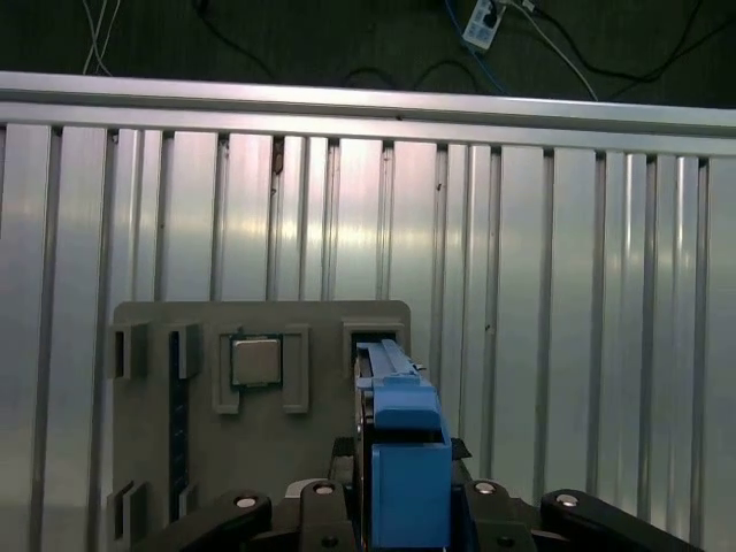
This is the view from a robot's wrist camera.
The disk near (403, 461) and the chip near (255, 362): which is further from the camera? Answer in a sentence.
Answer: My answer is the chip.
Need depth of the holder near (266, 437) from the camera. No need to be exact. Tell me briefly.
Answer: Estimated at 32cm.
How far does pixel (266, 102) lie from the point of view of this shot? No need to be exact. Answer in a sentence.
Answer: I'd estimate 33cm.
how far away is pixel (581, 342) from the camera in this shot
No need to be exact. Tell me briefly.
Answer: Depth: 33cm.
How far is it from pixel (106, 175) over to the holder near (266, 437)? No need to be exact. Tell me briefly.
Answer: About 22cm, straight-line.
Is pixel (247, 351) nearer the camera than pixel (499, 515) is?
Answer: No.
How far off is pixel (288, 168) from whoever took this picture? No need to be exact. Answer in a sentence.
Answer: Pixel (288, 168) sits about 33cm away.
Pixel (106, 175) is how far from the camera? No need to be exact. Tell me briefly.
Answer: Maybe 33cm.
